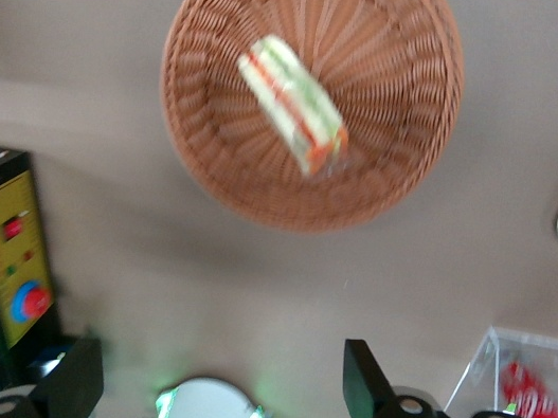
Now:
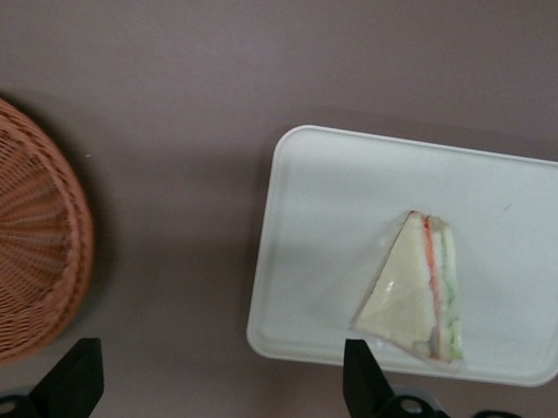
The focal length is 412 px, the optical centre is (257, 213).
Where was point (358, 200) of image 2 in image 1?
out of view
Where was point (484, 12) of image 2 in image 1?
out of view
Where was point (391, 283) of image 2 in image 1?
out of view
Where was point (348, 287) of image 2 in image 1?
out of view
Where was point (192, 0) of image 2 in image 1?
out of view
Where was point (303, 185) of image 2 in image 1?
out of view
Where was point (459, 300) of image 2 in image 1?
out of view
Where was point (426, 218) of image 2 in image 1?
out of view
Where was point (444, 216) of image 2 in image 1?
out of view
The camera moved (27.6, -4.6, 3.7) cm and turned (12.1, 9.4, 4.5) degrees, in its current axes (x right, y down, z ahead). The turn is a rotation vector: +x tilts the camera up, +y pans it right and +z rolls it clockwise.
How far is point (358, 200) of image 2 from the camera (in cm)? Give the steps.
Same point in image 1: out of view, so can't triangulate
Depth by eye ≈ 43.5 cm
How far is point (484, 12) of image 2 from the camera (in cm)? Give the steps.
Same point in image 1: out of view, so can't triangulate
Depth by eye ≈ 38.9 cm
